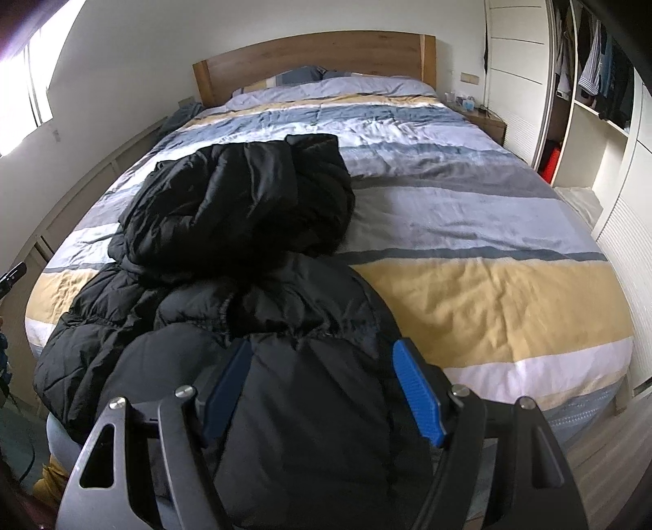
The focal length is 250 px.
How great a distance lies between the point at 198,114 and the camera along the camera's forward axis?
141.8 centimetres

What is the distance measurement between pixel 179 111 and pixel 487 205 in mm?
2182

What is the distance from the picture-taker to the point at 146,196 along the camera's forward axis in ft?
1.055

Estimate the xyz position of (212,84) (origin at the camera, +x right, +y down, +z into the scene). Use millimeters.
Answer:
(-864, -1507, 1414)

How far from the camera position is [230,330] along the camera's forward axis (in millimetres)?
227

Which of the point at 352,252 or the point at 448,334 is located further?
the point at 352,252

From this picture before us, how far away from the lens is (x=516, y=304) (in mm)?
271

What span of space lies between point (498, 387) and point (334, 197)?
338mm

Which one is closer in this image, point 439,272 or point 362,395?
point 362,395

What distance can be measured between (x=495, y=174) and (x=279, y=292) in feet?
1.925

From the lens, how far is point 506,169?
19.15 inches

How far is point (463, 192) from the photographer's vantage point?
43.6cm

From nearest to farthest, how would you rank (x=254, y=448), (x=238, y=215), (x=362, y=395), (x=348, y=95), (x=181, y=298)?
(x=254, y=448)
(x=362, y=395)
(x=181, y=298)
(x=238, y=215)
(x=348, y=95)

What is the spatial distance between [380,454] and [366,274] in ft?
0.769

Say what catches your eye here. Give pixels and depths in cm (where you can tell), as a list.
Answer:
- wooden headboard (318, 53)
- black quilted padded coat (228, 261): 29.6 cm

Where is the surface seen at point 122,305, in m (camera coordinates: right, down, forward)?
(-0.290, 0.044, 0.276)

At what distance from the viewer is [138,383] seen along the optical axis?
16.8cm

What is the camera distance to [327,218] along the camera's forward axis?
0.339m
